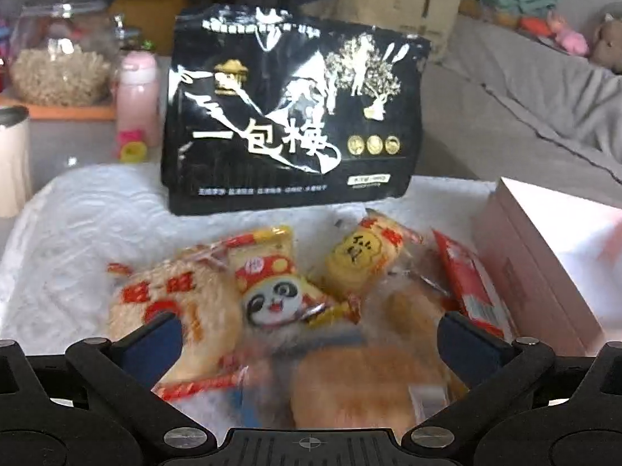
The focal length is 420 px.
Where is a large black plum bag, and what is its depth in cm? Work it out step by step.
Location: (296, 120)
Endpoints: (285, 207), (302, 16)
Span in the image = sqrt((302 - 285)^2 + (207 - 16)^2) = 192 px
Real span: about 16.1 cm
Distance = focal length * real span / span in the image = 420 * 16.1 / 192 = 35.2 cm
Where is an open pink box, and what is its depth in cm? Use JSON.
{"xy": [593, 270], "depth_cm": 37.9}
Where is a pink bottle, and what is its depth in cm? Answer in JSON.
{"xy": [137, 97], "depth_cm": 65.0}
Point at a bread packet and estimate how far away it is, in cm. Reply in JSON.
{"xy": [363, 388], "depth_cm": 16.8}
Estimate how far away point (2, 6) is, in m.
2.07
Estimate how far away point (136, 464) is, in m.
0.05
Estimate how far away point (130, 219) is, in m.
0.31
